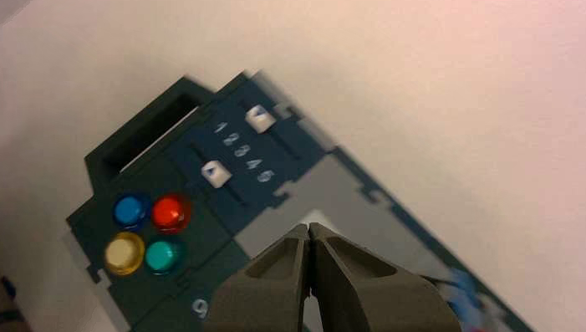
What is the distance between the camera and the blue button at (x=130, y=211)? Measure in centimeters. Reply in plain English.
In this image, the depth of the blue button at (x=130, y=211) is roughly 27.6 cm.

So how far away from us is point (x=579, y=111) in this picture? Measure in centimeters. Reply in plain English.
The distance from the camera to point (x=579, y=111) is 35.5 cm.

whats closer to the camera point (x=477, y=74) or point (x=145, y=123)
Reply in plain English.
In the depth comparison of point (x=477, y=74) and point (x=145, y=123), the closer one is point (x=145, y=123).

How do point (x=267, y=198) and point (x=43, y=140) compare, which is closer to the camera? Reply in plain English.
Weighing point (x=267, y=198) against point (x=43, y=140) for camera distance, the nearer is point (x=267, y=198).

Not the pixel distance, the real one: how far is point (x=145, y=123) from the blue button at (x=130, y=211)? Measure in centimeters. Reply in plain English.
Straight-line distance, point (x=145, y=123) to the blue button at (x=130, y=211): 8.1 cm.

